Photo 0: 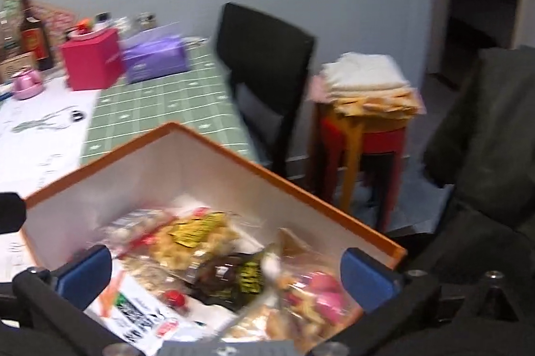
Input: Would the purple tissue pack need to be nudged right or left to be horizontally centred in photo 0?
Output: Right.
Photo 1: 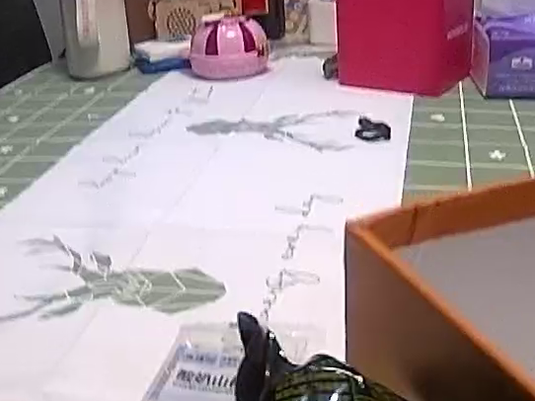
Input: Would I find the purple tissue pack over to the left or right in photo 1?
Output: Right.
